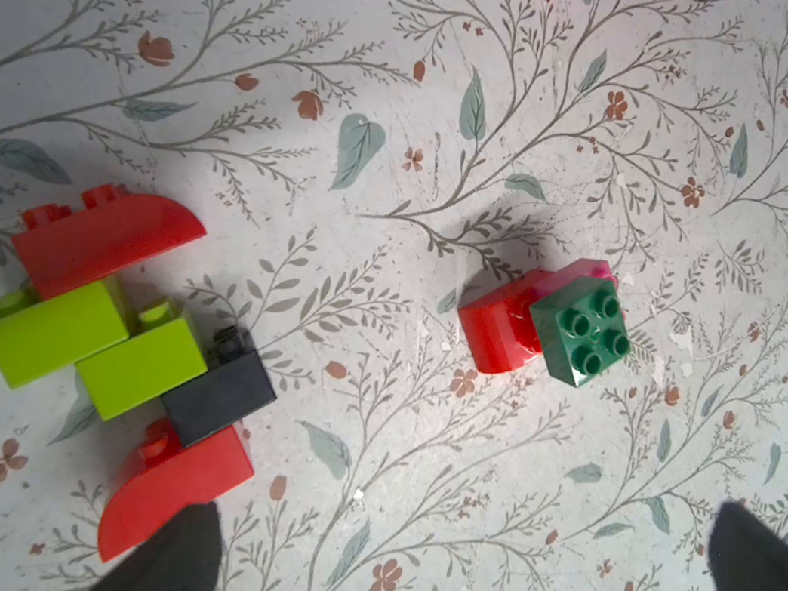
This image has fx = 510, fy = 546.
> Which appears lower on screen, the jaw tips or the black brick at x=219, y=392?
the jaw tips
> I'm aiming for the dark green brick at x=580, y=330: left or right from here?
right
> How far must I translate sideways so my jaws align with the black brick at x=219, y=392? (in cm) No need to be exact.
left by 8
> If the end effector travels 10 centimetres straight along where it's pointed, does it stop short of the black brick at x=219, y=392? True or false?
false
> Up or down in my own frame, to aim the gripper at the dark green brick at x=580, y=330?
down
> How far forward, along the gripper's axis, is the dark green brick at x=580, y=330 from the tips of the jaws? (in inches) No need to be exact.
4
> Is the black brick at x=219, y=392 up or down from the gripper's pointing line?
down
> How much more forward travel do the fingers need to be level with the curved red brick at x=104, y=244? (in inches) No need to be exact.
3
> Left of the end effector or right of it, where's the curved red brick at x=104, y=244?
left
